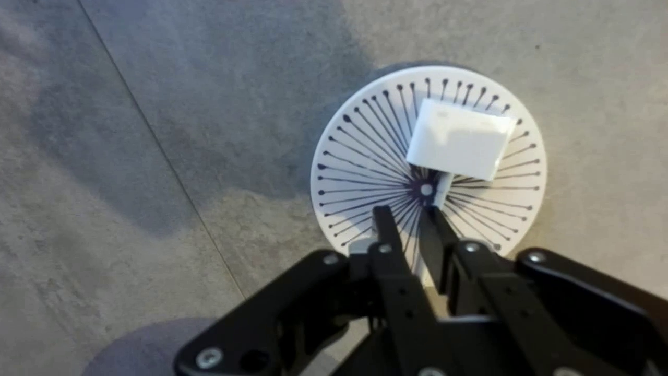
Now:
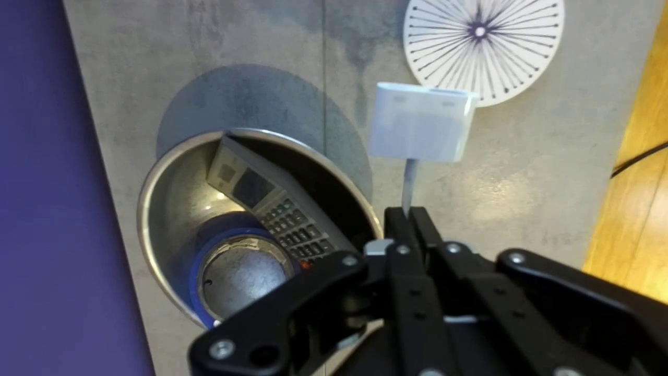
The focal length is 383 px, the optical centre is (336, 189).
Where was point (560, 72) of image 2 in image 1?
[564, 191]
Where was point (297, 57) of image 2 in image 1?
[198, 297]
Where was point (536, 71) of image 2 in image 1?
[531, 209]
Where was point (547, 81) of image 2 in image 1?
[550, 208]
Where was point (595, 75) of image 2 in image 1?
[616, 177]
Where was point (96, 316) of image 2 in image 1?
out of view
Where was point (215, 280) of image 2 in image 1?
out of view
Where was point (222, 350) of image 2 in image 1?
on the gripper
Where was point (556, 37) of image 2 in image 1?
[539, 159]
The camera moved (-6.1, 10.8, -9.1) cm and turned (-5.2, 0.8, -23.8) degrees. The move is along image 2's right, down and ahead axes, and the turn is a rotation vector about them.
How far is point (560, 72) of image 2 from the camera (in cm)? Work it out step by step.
In image 1: (564, 191)
Lens distortion: small
Corrected for the turn = (564, 191) rotated by (5.2, -0.8, 23.8) degrees = (543, 247)
Shift in y = 247 - 72 = 175 px
Pixels from centre = 247 - 189 = 58 px
Depth = (focal length × move down - pixels from centre × move ahead) / shift = (383 × 10.8 - 58 × (-9.1)) / 175 = (4136.4 - (-527.8)) / 175 = 4664.2 / 175 = 26.7 cm
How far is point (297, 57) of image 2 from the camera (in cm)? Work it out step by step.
In image 1: (198, 297)
Lens distortion: small
Corrected for the turn = (198, 297) rotated by (5.2, -0.8, 23.8) degrees = (169, 197)
Shift in y = 197 - 57 = 140 px
Pixels from centre = 197 - 189 = 8 px
Depth = (focal length × move down - pixels from centre × move ahead) / shift = (383 × 10.8 - 8 × (-9.1)) / 140 = (4136.4 - (-72.8)) / 140 = 4209.2 / 140 = 30.1 cm
